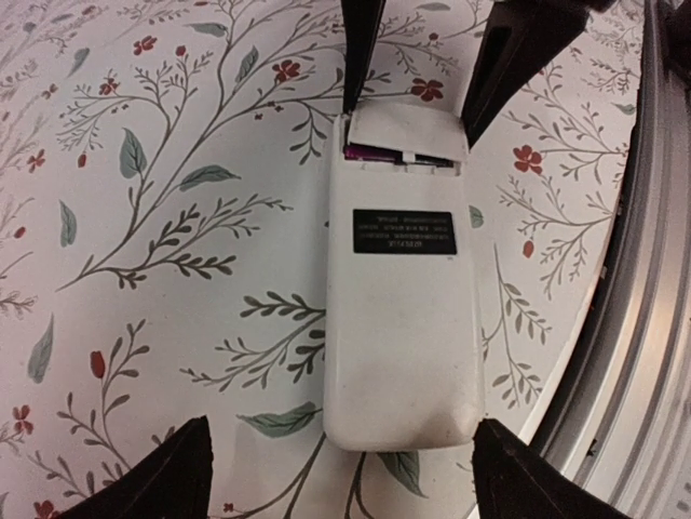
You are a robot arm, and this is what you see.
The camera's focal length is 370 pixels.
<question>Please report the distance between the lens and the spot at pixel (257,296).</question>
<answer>5.4 in</answer>
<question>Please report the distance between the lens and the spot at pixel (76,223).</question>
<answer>5.5 in</answer>
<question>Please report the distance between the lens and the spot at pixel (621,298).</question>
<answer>5.9 in</answer>
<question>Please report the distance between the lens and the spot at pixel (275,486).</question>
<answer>4.5 in</answer>
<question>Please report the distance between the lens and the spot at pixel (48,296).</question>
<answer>5.1 in</answer>
